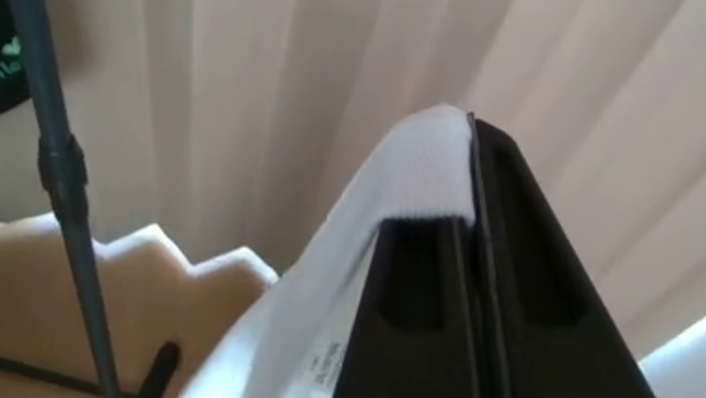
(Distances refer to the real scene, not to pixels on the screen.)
distance the spot at (331, 39) to the spot at (56, 372) = 0.8 m.
farther item, the spot at (162, 387) vs the spot at (259, 62) = The spot at (162, 387).
nearer the camera, the spot at (169, 291) or the spot at (331, 39) = The spot at (331, 39).
measured depth of the spot at (589, 250) = 1.1 m.
the spot at (169, 291) to the spot at (259, 62) dist = 0.6 m.
range to the spot at (56, 372) = 1.2 m.
